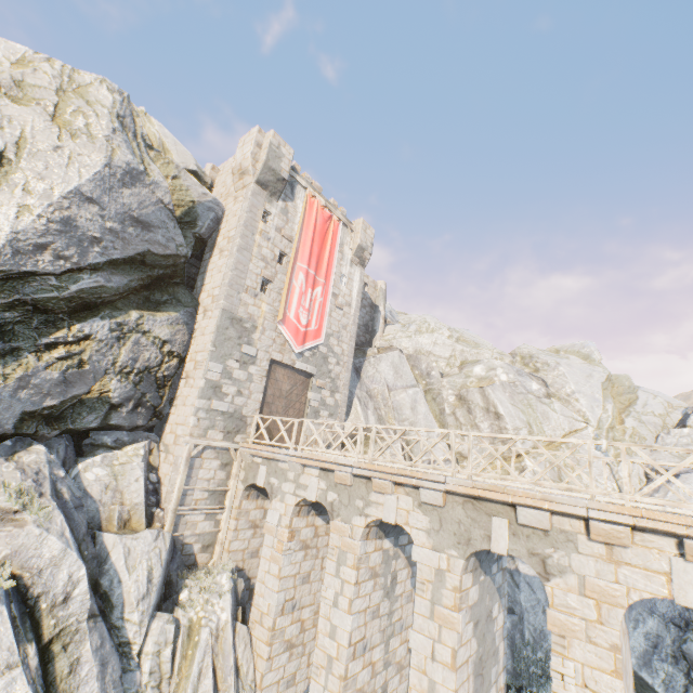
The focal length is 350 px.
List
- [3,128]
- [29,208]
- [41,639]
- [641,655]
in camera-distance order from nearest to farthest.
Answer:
[41,639], [29,208], [3,128], [641,655]

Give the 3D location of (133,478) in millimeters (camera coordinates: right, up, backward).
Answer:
(-7354, -4547, -11977)

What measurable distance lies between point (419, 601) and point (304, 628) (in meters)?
5.97

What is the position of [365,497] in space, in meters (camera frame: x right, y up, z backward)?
(0.57, -4.56, -10.46)

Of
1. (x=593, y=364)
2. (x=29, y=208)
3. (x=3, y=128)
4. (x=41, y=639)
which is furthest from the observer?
(x=593, y=364)

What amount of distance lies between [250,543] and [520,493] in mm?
11137

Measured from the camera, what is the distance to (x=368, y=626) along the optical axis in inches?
401

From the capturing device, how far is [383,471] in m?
10.2

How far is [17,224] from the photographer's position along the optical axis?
9.20 m

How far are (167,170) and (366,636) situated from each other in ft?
63.9

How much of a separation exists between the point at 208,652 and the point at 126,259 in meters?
13.1

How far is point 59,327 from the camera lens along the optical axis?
34.8 feet

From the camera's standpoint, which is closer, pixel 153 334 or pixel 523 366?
pixel 153 334

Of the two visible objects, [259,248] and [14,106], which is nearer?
[14,106]

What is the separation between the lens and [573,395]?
25.4 m

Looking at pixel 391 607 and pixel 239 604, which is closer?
pixel 391 607

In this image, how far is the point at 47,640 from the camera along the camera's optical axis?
311 inches

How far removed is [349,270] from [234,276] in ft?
27.6

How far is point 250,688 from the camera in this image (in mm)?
10617

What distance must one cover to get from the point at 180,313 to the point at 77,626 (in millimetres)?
10381

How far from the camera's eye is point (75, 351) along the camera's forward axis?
1083 centimetres

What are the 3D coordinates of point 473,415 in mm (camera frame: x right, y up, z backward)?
(9226, -4986, -25125)

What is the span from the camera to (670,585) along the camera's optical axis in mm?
6180
